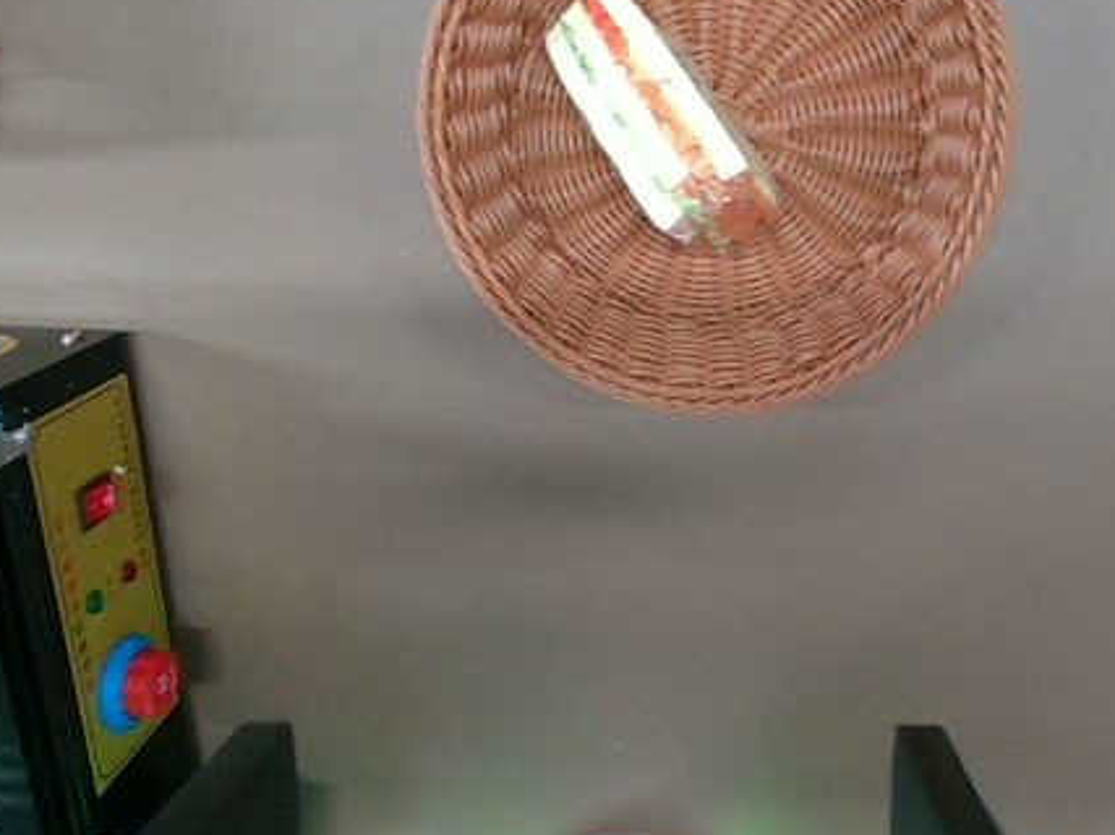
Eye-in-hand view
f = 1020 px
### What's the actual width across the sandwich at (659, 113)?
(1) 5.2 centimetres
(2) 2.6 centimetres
(1) 5.2 centimetres

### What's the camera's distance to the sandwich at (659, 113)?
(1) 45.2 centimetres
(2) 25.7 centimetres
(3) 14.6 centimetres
(1) 45.2 centimetres

